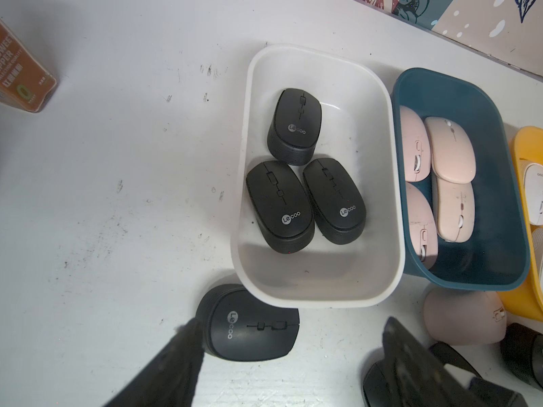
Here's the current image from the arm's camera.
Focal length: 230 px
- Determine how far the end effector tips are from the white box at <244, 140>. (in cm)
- roughly 15.3 centimeters
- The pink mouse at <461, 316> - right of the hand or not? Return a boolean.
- true
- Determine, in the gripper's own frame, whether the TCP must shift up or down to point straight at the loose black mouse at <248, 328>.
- It's down in the gripper's frame.
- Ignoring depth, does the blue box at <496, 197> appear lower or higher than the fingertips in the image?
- The blue box at <496, 197> is higher in the image.
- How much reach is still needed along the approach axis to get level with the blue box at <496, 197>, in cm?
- Looks like 20.2 centimeters.
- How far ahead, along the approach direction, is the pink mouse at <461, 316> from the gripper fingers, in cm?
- I'd say 11.0 centimeters.
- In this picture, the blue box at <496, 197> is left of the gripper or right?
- right
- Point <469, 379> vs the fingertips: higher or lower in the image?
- In the image, point <469, 379> appears lower than the fingertips.
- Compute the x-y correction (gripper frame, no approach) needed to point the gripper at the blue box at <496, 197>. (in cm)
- The gripper should go 26.6 centimeters right and 4.4 centimeters down.
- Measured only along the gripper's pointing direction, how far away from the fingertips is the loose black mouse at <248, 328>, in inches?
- Close to 2.8 inches.
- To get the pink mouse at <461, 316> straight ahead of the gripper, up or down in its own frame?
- You'd move down.
